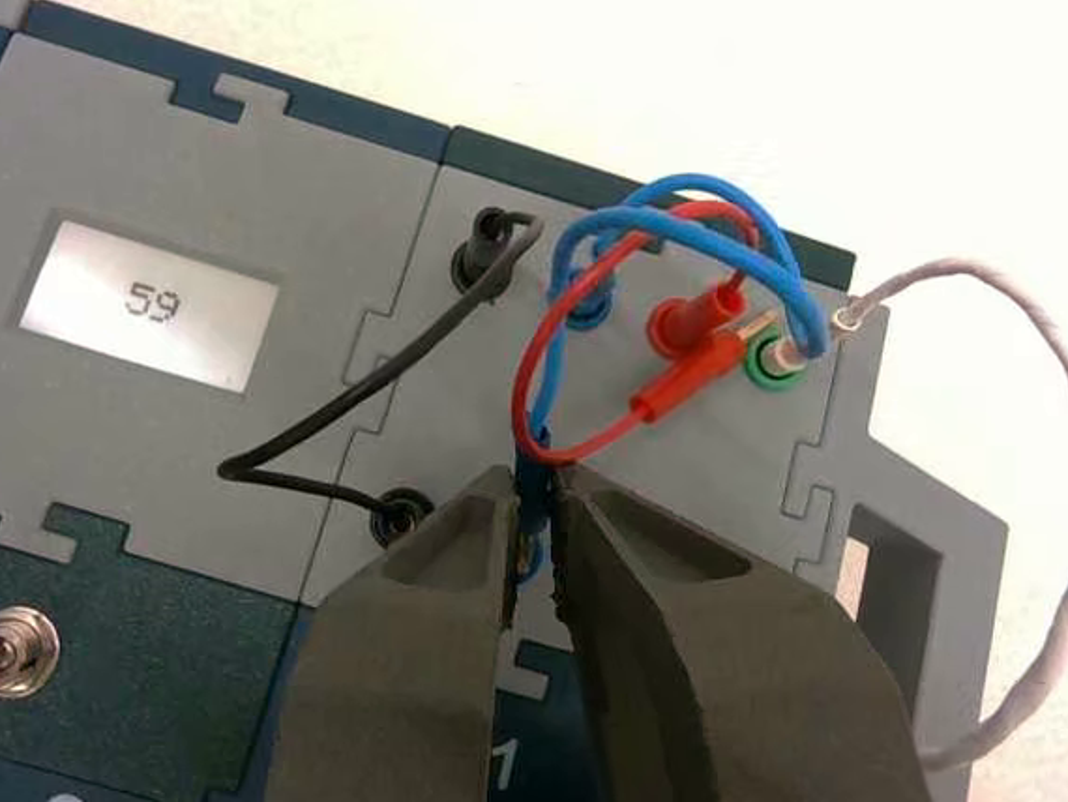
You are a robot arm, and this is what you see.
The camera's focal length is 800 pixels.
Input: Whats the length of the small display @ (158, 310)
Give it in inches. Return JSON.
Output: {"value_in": 1.9}
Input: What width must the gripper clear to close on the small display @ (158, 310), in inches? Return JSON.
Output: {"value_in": 1.0}
